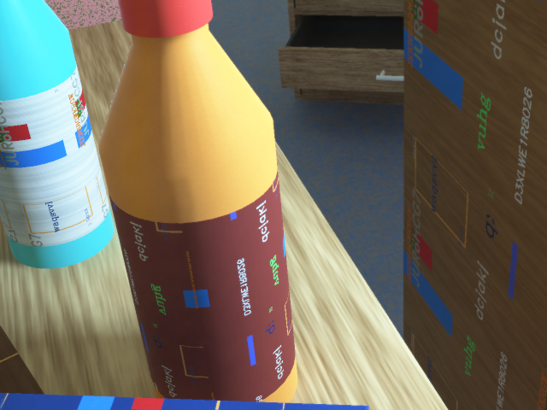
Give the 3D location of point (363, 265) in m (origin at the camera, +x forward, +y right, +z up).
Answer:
(1.595, 0.168, -0.112)

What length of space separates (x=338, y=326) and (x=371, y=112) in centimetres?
171.3

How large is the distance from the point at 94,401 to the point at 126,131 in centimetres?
8.8

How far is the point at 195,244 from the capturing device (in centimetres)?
29.8

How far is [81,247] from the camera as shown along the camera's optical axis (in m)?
0.459

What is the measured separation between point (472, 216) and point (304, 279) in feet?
1.357

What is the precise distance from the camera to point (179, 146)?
0.281m

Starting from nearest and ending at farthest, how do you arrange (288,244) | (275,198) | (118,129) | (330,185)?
1. (118,129)
2. (275,198)
3. (288,244)
4. (330,185)

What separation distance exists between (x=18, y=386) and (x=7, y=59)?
0.149 metres

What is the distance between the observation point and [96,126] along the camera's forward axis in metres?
0.590

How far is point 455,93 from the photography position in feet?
2.563

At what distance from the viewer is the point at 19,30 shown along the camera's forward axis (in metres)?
0.394

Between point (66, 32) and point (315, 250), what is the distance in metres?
0.168

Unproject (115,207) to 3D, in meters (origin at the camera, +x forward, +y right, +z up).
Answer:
(0.307, -0.057, -0.001)

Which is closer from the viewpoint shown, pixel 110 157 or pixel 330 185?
pixel 110 157

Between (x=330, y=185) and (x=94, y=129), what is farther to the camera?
(x=330, y=185)

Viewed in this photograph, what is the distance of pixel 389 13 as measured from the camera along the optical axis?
6.481 feet

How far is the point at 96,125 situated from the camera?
0.591 m

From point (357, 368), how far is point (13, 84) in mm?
205

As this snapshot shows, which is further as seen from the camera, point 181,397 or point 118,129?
point 181,397

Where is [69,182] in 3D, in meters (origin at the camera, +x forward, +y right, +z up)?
(0.437, -0.104, 0.012)

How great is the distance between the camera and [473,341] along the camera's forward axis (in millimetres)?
877

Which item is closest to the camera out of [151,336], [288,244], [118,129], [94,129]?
[118,129]
